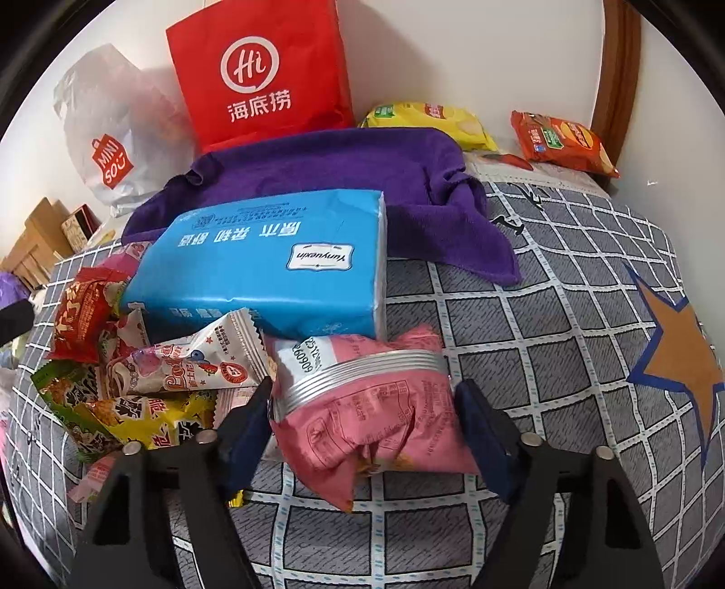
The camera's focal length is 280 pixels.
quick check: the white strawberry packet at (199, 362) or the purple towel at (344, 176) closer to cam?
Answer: the white strawberry packet
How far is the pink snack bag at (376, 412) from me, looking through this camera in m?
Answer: 0.088 m
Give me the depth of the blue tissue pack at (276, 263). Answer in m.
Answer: 0.115 m
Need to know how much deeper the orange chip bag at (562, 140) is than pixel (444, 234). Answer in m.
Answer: 0.118 m
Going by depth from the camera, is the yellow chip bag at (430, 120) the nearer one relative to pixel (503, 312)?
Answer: nope
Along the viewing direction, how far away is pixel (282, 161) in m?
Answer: 0.317 m
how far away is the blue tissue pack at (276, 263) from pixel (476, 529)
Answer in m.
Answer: 0.148 m
